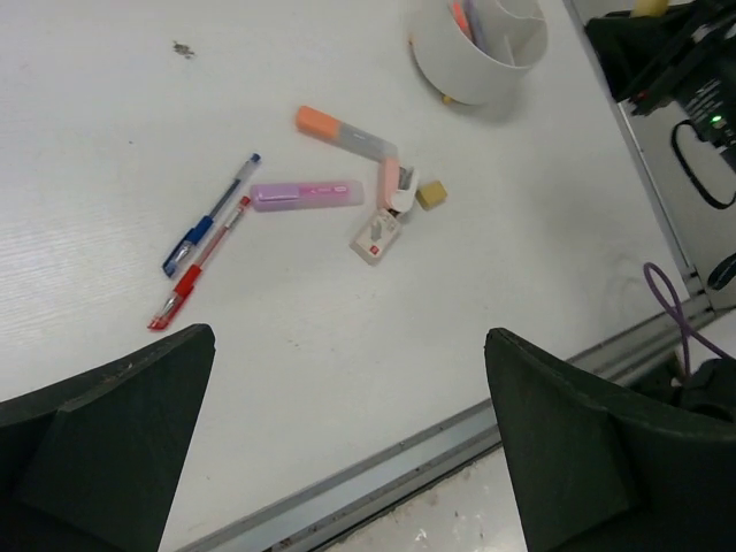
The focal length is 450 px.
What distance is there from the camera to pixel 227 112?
0.444 metres

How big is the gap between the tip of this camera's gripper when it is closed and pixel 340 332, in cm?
29.2

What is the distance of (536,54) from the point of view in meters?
0.518

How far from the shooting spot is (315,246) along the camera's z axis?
17.66 inches

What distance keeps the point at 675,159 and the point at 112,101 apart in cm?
81.7

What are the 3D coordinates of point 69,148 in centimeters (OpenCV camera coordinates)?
(-25.2, -11.5, 38.1)

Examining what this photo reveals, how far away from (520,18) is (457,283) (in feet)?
0.957

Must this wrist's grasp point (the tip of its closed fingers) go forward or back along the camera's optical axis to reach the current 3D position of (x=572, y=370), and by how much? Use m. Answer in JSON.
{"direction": "back", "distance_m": 0.048}

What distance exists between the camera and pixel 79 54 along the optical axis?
1.316 ft

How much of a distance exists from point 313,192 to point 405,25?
0.281 metres

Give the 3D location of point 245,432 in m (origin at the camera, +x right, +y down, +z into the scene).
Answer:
(-0.101, 0.129, 0.385)

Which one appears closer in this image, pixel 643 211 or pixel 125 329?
pixel 125 329

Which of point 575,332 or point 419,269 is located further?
point 575,332

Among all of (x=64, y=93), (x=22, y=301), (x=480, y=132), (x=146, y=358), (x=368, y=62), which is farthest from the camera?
(x=480, y=132)

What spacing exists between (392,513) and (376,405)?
100 mm

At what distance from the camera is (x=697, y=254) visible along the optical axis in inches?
28.52

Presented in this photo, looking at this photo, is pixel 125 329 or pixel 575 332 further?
pixel 575 332

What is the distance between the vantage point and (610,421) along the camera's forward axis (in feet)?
0.243

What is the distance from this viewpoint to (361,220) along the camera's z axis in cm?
47.6

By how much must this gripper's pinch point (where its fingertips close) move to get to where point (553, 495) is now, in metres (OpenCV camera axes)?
(0.047, 0.029, -0.053)

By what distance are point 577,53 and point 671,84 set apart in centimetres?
43.3

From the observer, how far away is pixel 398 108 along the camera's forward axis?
52.8 cm

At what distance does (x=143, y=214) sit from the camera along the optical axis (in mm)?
392

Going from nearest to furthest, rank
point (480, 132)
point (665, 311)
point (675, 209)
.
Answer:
point (480, 132) → point (665, 311) → point (675, 209)

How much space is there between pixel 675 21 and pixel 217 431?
471mm

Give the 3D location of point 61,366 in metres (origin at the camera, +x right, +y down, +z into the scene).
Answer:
(-0.233, 0.064, 0.344)

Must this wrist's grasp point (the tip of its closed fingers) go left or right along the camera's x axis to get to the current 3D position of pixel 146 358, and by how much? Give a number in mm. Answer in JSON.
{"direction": "left", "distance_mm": 47}
